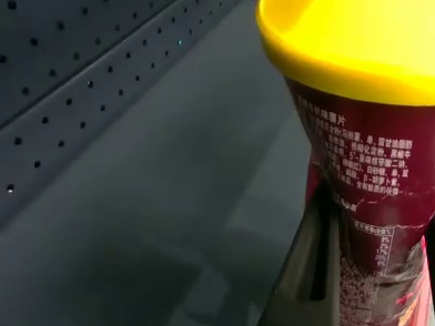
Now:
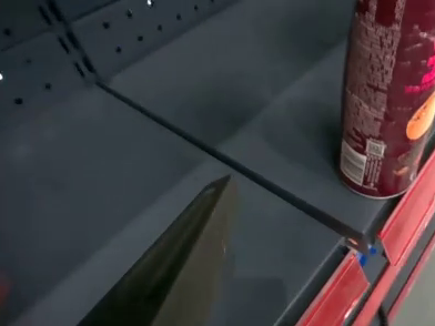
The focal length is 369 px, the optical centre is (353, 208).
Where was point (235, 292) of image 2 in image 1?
out of view
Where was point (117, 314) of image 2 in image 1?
on the gripper
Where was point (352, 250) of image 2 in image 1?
out of view
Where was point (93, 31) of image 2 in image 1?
out of view
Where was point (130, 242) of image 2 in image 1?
out of view
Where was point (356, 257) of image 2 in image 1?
out of view
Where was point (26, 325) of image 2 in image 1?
out of view
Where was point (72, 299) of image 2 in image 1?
out of view
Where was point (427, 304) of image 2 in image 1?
out of view
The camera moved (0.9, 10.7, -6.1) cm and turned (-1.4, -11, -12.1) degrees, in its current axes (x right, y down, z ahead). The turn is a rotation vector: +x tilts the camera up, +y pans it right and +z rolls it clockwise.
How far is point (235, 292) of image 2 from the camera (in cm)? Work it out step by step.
In image 1: out of view, so can't triangulate
Depth ≈ 23.8 cm
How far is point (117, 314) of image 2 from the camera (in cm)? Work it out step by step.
In image 1: it moves with the camera, so can't triangulate
Depth ≈ 7.4 cm
